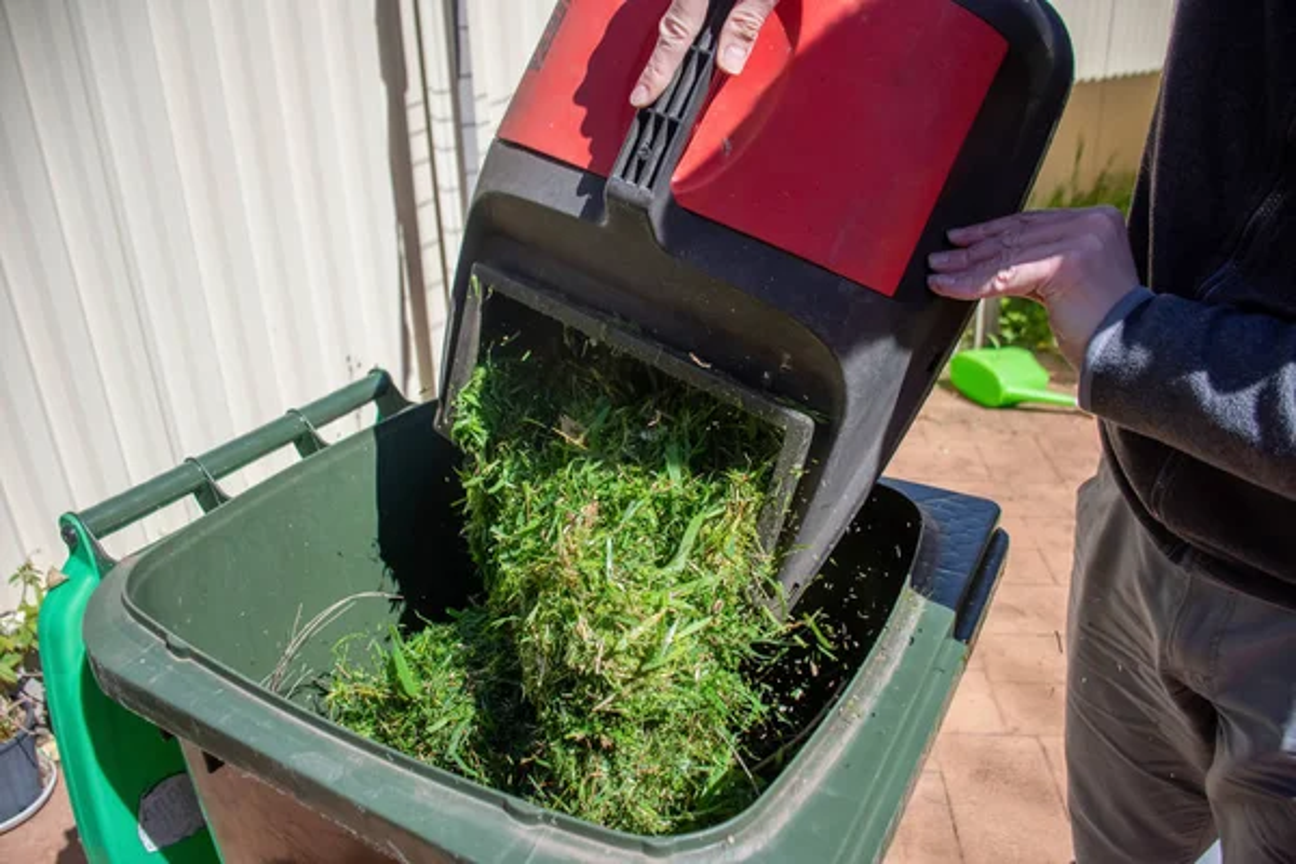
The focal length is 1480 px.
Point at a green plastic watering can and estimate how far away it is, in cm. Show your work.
Location: (1003, 379)
Endpoints: (951, 366), (1074, 398)
Apparent size = √((1074 − 951)² + (398 − 366)²) = 127 px
Actual size ≈ 27.2 cm
Depth = focal length × actual size / apparent size = 1480 × 27.2 / 127 = 317.0 cm
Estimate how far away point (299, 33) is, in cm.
202.1
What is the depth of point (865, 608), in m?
1.479
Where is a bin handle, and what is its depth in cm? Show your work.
Location: (223, 465)
Endpoints: (68, 543), (392, 383)
Apparent size = √((392 − 68)² + (543 − 383)²) = 361 px
Actual size ≈ 34.8 cm
Depth = focal length × actual size / apparent size = 1480 × 34.8 / 361 = 142.7 cm
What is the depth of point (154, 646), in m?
1.203
